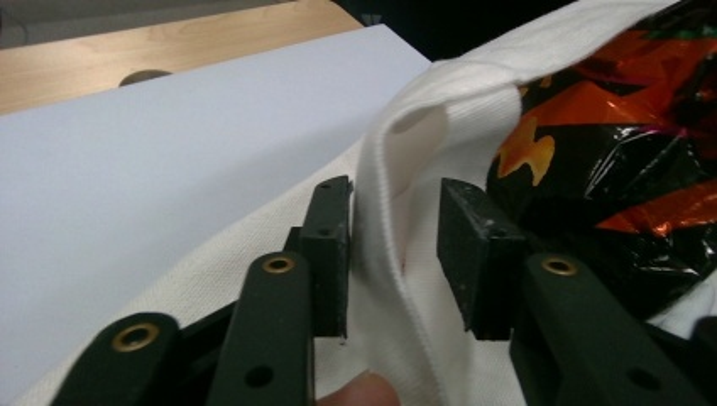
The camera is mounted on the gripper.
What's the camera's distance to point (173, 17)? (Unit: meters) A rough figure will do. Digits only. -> 1.45
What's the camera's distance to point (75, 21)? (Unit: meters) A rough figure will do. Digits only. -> 1.31
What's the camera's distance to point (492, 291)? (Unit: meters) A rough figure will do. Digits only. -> 0.08
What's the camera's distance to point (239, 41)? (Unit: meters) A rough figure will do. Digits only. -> 0.35
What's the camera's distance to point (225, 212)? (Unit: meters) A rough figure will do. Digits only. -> 0.22
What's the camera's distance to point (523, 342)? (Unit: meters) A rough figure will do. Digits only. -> 0.07
